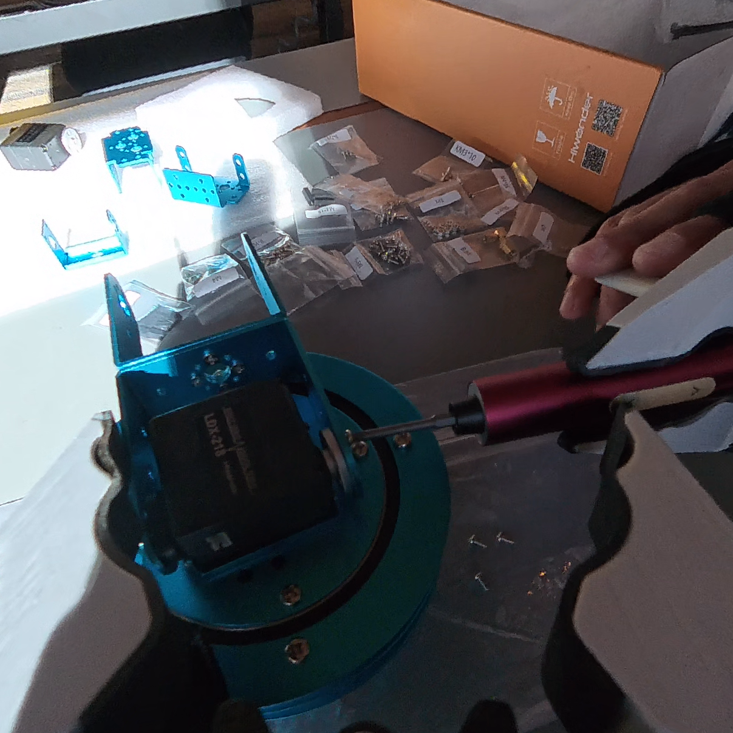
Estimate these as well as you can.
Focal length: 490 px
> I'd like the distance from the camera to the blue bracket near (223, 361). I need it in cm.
Estimated at 15.7 centimetres.
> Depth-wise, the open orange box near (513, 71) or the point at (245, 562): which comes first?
The point at (245, 562), I think.
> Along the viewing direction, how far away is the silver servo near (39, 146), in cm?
I'd say 42.9 centimetres.
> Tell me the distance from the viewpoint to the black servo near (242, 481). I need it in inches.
Looks like 4.8 inches.
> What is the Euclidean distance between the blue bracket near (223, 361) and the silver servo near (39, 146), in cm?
Roughly 38.7 centimetres.
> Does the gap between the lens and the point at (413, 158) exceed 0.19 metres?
Yep.
